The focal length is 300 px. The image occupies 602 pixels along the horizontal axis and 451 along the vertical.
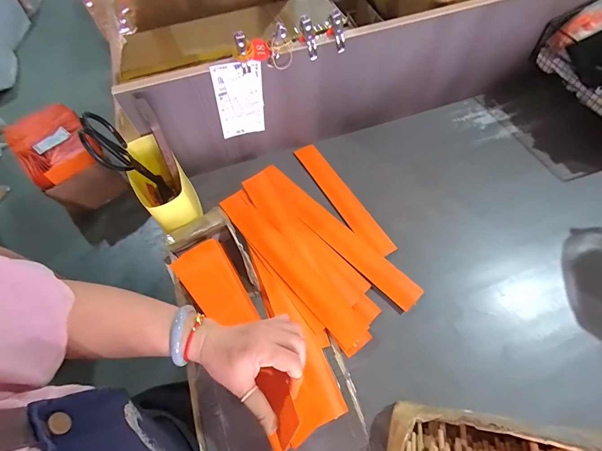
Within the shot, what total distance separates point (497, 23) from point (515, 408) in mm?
613

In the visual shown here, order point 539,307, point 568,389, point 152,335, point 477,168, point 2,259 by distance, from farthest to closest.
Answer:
point 477,168 > point 539,307 > point 568,389 > point 152,335 > point 2,259

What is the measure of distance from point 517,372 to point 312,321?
0.936ft

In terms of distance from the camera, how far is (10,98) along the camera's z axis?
1.947 meters

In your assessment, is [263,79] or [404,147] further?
[404,147]

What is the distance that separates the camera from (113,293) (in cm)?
35.5

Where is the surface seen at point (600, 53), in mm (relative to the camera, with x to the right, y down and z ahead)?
(520, -298, 525)

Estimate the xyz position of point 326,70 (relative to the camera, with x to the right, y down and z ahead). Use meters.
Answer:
(0.042, -0.256, 0.500)

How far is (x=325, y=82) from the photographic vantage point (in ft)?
1.694

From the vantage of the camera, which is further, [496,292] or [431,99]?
[431,99]

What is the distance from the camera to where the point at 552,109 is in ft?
2.013

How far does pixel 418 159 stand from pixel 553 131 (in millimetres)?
292

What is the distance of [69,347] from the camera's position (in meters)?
0.312

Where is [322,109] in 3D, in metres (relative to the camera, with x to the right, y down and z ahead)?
(0.040, -0.213, 0.559)

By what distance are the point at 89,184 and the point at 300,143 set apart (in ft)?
3.551

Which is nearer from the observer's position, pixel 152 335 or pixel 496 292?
pixel 152 335

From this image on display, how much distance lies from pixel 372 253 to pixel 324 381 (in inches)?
8.06

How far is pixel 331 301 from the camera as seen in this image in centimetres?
45.3

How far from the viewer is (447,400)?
15.71 inches

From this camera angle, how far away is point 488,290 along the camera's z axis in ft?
1.533

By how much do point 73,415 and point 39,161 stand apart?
1.325 meters

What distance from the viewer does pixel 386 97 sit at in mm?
575

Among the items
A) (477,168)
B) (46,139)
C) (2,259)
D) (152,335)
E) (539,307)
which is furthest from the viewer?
(46,139)
